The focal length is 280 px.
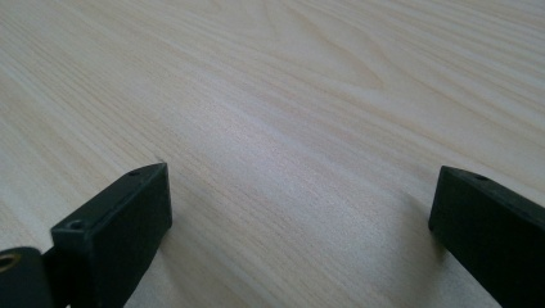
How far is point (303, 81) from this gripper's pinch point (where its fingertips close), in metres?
0.044

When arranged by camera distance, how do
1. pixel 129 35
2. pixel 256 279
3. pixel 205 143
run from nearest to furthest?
pixel 256 279 → pixel 205 143 → pixel 129 35

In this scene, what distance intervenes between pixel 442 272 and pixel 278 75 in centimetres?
10.1

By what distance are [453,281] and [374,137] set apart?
0.057 meters

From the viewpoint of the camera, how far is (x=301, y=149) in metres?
0.112

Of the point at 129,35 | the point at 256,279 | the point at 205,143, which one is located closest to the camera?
the point at 256,279

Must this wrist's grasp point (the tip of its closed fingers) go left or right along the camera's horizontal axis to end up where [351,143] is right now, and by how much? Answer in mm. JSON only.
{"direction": "right", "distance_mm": 23}

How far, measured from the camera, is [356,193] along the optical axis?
104 mm

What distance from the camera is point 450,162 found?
11.0 cm

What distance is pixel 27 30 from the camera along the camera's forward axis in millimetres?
145

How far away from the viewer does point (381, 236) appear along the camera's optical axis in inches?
3.80

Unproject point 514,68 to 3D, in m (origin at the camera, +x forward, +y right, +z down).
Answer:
(0.132, 0.116, -0.041)

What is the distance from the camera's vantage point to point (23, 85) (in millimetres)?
128

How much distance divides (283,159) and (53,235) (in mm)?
76

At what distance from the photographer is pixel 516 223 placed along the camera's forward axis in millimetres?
59

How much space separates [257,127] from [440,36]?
0.355 feet

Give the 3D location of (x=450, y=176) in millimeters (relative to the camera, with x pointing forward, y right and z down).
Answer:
(76, 49, 6)

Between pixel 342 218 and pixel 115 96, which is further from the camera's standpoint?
pixel 115 96

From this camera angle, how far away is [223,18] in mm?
149

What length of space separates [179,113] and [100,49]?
60 millimetres

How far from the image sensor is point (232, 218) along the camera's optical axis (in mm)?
100

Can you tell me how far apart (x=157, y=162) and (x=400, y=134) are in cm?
9.9

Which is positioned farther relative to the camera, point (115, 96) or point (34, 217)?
point (115, 96)

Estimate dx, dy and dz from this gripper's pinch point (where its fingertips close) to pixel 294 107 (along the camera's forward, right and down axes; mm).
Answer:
(10, 1, -27)

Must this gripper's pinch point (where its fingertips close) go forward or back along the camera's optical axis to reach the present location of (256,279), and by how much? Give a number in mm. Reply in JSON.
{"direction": "back", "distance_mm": 22}

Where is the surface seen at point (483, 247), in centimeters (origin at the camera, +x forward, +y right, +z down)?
(6.7, 5.1, 2.3)

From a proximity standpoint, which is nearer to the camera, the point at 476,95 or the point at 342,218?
the point at 342,218
